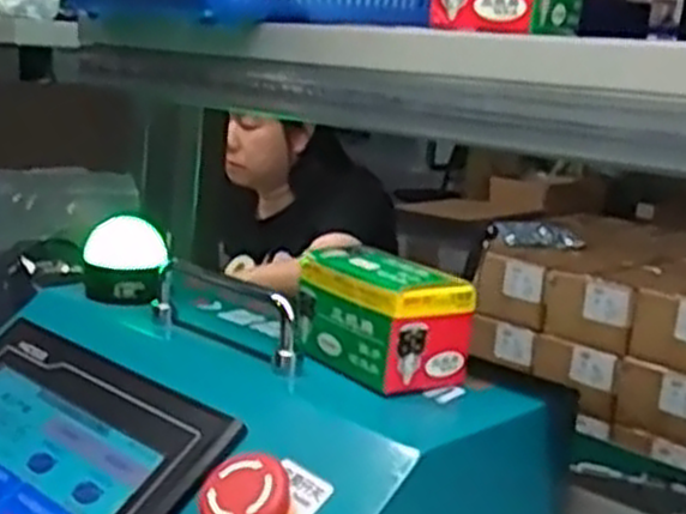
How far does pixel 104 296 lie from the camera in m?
0.574

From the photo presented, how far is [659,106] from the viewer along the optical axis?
380 millimetres

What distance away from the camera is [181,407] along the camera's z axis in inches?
17.81

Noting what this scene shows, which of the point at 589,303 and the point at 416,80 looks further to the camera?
the point at 589,303

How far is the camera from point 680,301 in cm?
207.2

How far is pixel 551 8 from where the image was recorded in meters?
0.473

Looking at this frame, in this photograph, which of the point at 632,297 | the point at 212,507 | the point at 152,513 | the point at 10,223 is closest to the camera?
the point at 212,507

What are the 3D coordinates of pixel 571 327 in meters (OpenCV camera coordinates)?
(0.513, 0.161, 2.255)

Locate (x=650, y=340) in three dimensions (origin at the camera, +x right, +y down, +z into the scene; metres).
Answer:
(0.648, 0.180, 2.131)

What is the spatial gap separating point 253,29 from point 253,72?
25mm

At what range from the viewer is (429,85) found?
45.0cm

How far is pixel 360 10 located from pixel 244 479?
0.953 ft

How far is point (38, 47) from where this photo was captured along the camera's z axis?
0.742 meters

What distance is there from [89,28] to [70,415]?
26.6 cm

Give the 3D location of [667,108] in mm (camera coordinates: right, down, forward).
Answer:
(120, -55, 378)

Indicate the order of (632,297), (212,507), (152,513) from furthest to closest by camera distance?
1. (632,297)
2. (152,513)
3. (212,507)

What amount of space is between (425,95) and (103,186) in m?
0.423

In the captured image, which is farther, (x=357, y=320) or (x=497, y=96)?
(x=357, y=320)

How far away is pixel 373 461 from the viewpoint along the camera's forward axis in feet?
1.350

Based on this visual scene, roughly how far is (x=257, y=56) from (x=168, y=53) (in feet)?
0.248

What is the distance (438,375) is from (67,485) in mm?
186

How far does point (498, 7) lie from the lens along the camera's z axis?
463mm

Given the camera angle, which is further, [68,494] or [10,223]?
[10,223]
